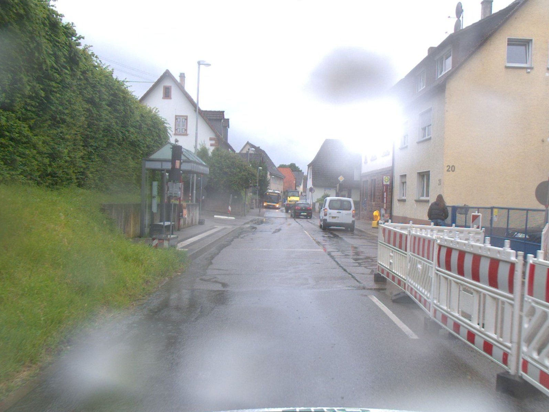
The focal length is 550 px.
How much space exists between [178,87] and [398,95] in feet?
67.6

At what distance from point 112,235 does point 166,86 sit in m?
39.1

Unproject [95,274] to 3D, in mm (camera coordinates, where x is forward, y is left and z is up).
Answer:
(7898, 2507, -912)

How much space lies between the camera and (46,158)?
1498cm

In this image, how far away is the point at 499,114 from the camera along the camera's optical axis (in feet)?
76.8

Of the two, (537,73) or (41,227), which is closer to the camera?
(41,227)

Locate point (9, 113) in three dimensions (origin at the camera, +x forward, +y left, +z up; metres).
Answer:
(12.23, 5.73, 1.92)

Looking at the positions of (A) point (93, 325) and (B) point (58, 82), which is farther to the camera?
(B) point (58, 82)

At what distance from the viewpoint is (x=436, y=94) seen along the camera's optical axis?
25.4m

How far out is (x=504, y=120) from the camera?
2400 centimetres

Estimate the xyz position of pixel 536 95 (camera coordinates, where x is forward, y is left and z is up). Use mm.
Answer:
(23984, -11577, 4638)

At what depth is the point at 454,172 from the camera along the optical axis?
78.9 feet

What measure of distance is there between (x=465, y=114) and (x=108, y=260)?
1897 centimetres

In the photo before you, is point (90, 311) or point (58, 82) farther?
point (58, 82)

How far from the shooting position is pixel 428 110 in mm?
27275

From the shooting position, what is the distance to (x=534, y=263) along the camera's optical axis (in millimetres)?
4483

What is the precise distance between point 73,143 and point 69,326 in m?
11.9

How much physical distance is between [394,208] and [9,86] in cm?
2534

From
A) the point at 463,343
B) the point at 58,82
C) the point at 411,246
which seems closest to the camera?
the point at 463,343

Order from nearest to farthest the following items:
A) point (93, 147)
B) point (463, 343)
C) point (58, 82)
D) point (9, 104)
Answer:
point (463, 343), point (9, 104), point (58, 82), point (93, 147)

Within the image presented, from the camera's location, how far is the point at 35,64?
12929 millimetres

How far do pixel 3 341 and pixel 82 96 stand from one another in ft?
43.0

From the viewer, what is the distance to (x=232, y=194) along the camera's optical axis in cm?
4740
